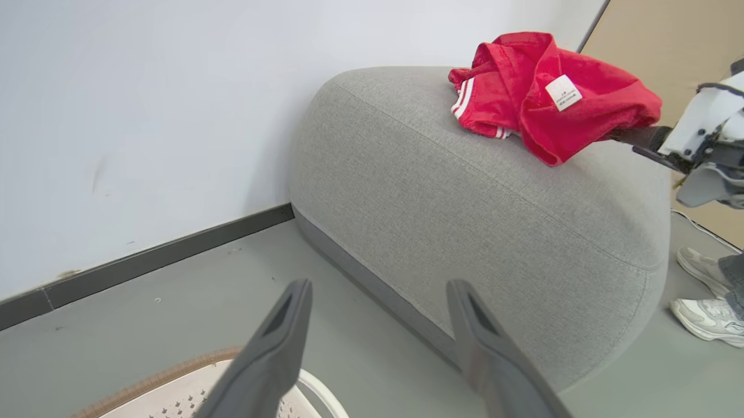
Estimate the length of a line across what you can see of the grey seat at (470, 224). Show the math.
Physical span ~ 53.7 cm
Edge pixels: (295, 147), (655, 305)
Span in the image = sqrt((655 - 295)**2 + (305 - 147)**2) = 393 px
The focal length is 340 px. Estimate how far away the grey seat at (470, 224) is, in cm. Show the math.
Distance from the camera = focal length * physical span / span in the image = 340 * 53.7 / 393 = 46.5 cm
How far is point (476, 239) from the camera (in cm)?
42.2
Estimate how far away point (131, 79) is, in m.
0.382
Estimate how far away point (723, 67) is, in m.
1.292
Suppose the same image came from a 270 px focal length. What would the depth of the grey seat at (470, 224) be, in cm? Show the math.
Distance from the camera = focal length * physical span / span in the image = 270 * 53.7 / 393 = 36.9 cm
